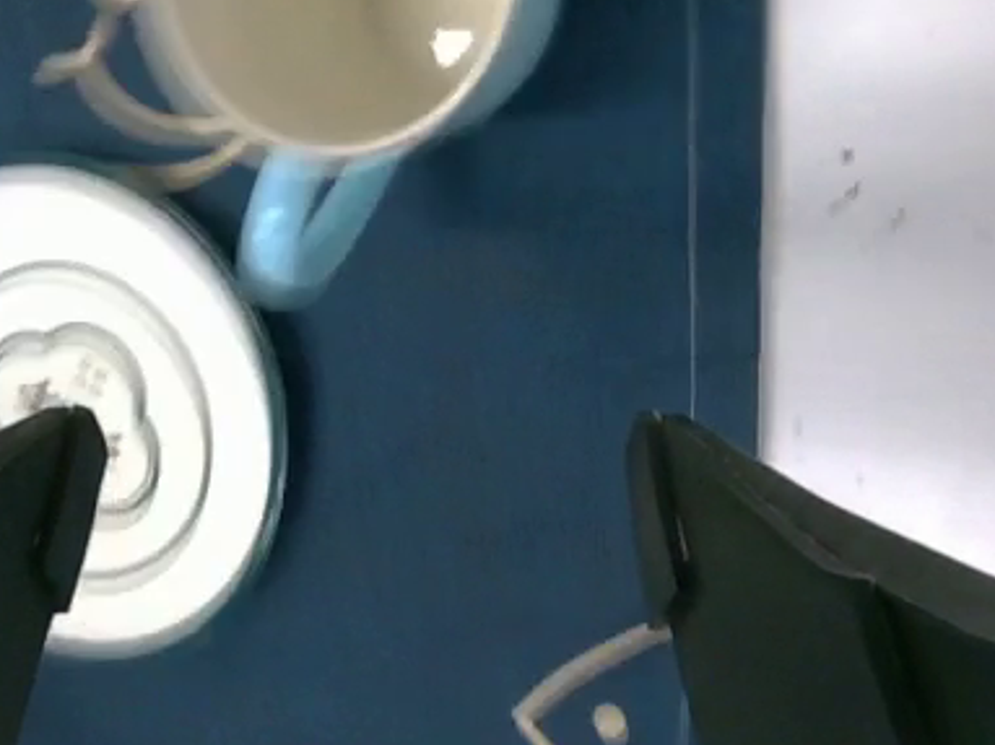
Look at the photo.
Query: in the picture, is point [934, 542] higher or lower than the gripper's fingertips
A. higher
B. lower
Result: B.
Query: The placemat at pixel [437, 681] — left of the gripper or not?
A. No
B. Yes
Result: A.
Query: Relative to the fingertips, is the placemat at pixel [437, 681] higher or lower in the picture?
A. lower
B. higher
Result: A.
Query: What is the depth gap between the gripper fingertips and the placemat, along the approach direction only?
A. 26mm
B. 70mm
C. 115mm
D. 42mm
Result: D.
